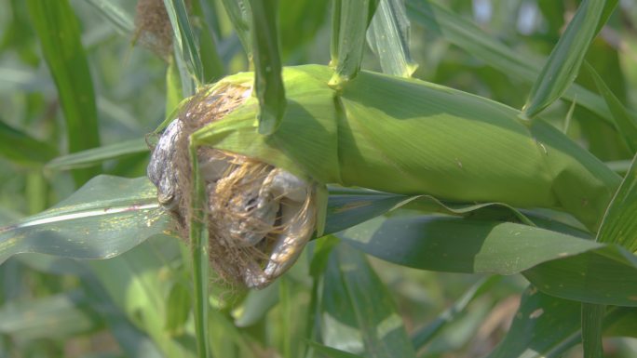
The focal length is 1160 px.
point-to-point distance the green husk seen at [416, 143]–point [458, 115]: 3.0 centimetres
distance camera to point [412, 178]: 57.6 centimetres
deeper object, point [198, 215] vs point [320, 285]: point [320, 285]
